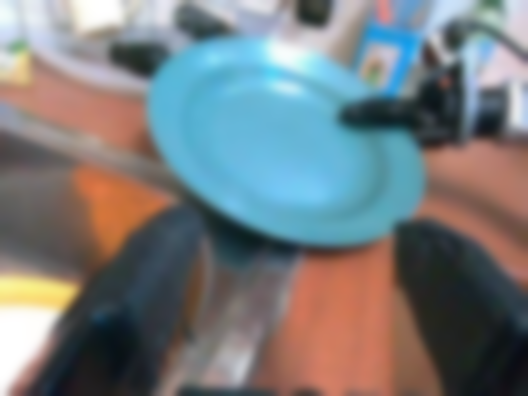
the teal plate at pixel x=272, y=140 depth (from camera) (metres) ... 0.28
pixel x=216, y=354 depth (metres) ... 0.15
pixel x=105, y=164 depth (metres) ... 0.26
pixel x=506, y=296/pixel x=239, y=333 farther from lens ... pixel x=239, y=333
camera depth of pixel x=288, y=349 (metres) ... 0.17
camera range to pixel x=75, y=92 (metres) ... 0.38
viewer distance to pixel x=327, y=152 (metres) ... 0.30
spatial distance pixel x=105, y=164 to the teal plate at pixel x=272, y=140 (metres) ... 0.14
